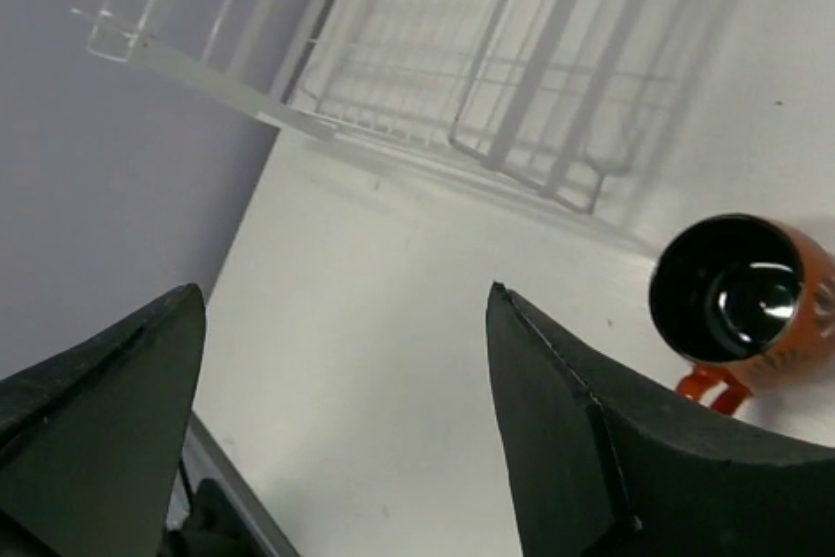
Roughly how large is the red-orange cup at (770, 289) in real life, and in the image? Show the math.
Actual span ~ 8.1 cm
Endpoints: (667, 343), (830, 258)
Span in pixels = sqrt((830 - 667)**2 + (343 - 258)**2) = 184 px
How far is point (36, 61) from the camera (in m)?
0.701
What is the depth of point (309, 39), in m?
0.771
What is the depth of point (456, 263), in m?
0.540
